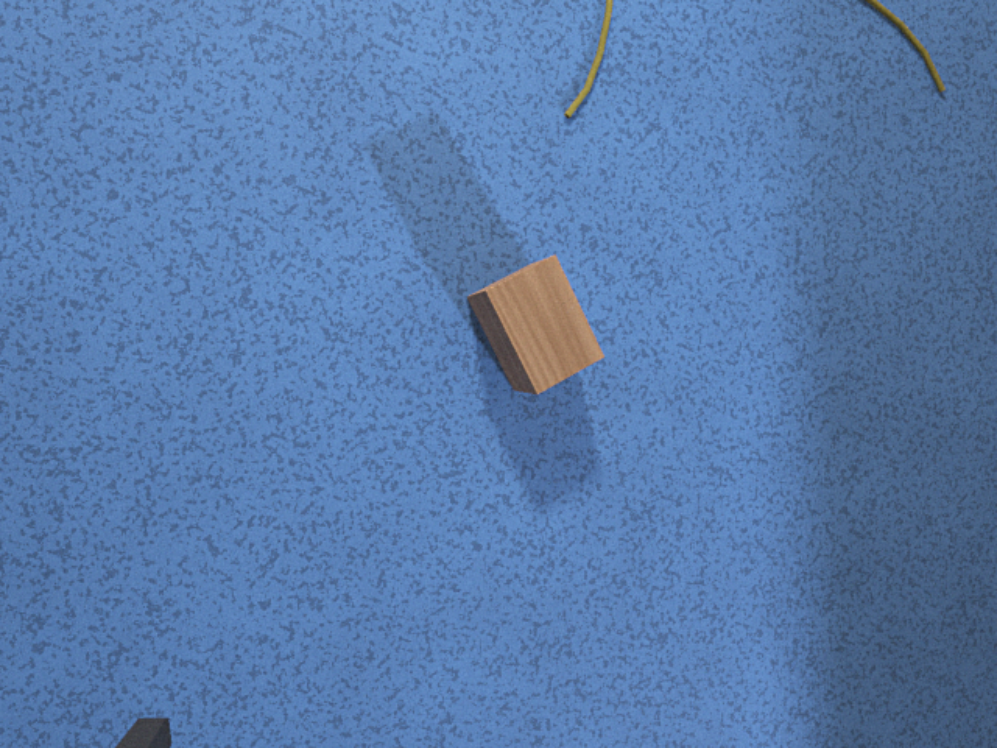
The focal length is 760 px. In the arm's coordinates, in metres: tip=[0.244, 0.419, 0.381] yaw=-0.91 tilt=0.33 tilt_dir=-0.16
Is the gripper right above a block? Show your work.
Block: pixel (536, 326)
Going straight down, the gripper lands at: (368, 437)
Error right in the picture ≈ 0.080 m
Error up in the picture ≈ 0.058 m
Picture right, in the arm's axes = (cos(yaw), sin(yaw)) = (cos(-0.91), sin(-0.91)) = (0.614, -0.790)
Picture up, in the arm's axes = (-sin(yaw), cos(yaw)) = (0.790, 0.614)
Move = error right × picture right + error up × picture up = 0.080 × (0.614, -0.790) + 0.058 × (0.790, 0.614) = (0.095, -0.028) m
Target = tip + move = (0.244, 0.419) + (0.095, -0.028) = (0.339, 0.391) m
Length of the move = √(0.095² + (-0.028)²) = 0.099 m
Lined up (within 0.02 m)? 0.099 ≥ 0.02, so no
